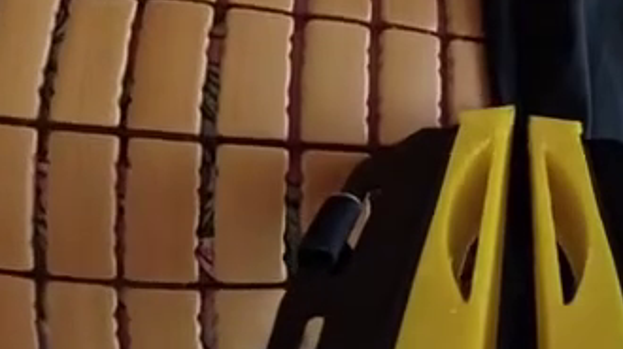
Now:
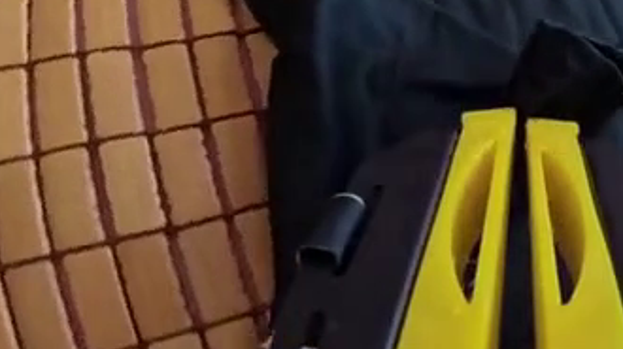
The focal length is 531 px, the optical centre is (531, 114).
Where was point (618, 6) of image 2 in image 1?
out of view
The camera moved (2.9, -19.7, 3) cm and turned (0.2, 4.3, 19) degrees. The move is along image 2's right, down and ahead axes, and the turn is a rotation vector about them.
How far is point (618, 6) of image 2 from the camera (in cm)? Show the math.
In image 1: out of view, so can't triangulate
Depth by eye ≈ 33.8 cm
